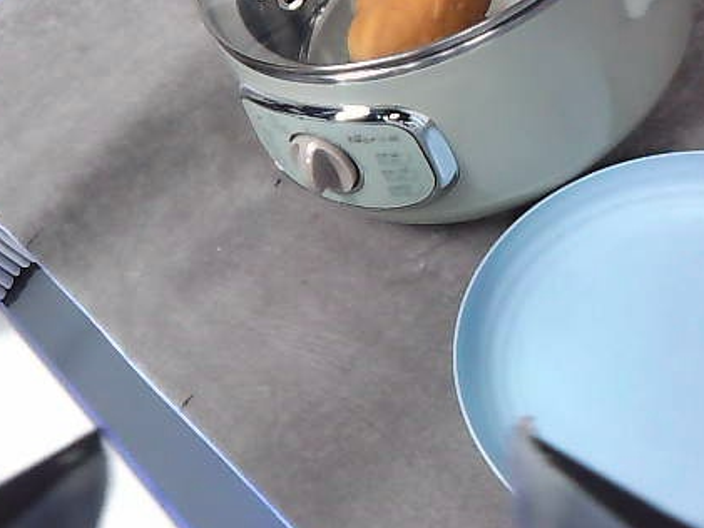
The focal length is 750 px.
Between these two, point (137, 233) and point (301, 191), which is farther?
point (137, 233)

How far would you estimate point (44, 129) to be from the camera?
645 millimetres

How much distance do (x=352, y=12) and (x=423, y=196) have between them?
170mm

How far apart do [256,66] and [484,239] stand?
0.158 metres

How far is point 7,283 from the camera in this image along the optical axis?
167.8cm

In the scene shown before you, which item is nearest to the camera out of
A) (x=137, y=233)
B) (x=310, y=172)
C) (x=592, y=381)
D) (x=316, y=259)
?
(x=592, y=381)

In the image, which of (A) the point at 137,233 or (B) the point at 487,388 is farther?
(A) the point at 137,233

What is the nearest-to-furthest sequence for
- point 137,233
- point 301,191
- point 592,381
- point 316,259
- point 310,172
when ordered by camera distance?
point 592,381, point 310,172, point 316,259, point 301,191, point 137,233

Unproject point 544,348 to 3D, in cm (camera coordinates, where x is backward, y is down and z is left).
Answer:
(-37.6, 4.2, -9.5)

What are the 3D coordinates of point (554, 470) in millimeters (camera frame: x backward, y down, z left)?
(-114, 31, -30)

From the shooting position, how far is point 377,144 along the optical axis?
1.177 feet

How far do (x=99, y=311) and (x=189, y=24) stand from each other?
0.273 m

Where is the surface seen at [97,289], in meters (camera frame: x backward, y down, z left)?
(-0.522, 0.018, 0.179)

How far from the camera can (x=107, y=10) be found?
701mm

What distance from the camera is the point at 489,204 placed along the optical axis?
39.8 centimetres

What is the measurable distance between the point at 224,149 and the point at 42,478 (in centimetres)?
46.2

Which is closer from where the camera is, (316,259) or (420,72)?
(420,72)

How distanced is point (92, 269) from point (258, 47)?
0.235 metres

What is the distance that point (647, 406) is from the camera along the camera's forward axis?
13.58 inches

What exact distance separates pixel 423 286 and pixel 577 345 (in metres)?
0.092

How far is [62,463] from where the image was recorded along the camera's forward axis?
107 millimetres

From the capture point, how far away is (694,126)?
1.366ft

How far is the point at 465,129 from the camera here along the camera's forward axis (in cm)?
35.3
